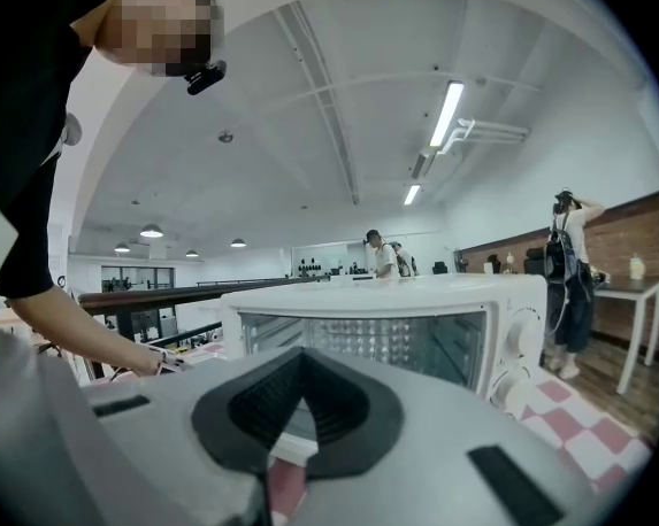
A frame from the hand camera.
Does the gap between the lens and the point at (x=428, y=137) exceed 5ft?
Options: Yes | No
Yes
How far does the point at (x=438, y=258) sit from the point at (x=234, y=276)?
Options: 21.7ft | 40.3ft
21.7ft
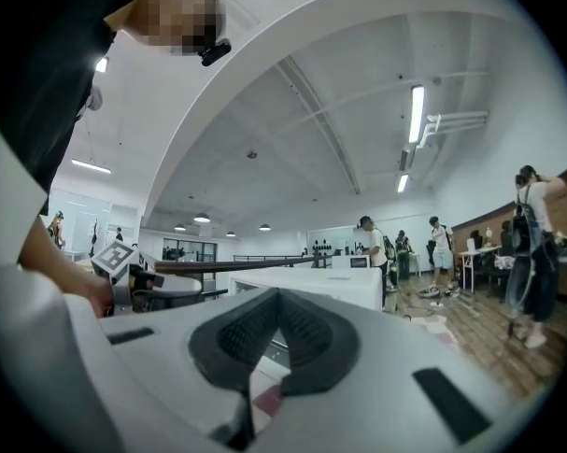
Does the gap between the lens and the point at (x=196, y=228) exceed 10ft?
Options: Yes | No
Yes
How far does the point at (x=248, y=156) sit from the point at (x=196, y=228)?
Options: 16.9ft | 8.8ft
16.9ft
